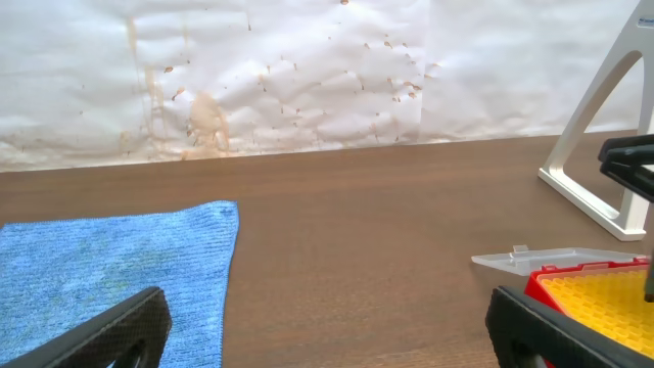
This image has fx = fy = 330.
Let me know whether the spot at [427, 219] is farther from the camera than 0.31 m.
yes
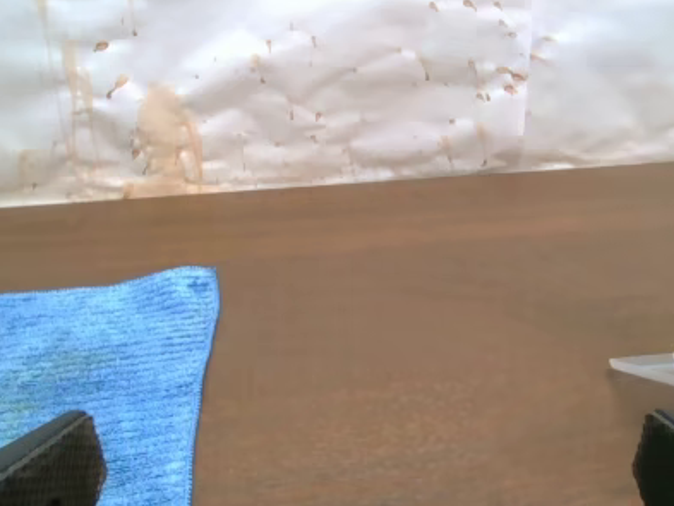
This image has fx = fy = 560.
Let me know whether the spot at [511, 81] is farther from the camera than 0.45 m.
yes
